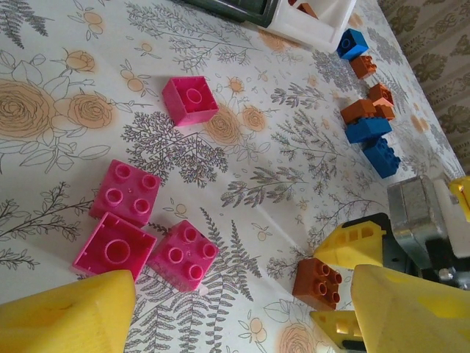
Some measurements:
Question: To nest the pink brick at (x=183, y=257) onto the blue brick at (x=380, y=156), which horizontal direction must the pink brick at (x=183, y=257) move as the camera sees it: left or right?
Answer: right

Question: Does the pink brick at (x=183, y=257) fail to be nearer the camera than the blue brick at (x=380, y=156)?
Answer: no

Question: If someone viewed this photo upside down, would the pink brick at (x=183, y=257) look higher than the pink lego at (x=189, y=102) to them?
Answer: yes

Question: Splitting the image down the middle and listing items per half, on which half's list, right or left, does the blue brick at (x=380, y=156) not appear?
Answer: left

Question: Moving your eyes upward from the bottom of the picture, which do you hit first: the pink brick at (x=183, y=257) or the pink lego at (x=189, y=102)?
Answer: the pink brick

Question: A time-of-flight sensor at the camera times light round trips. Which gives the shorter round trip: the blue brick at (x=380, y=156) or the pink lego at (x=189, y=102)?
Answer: the pink lego

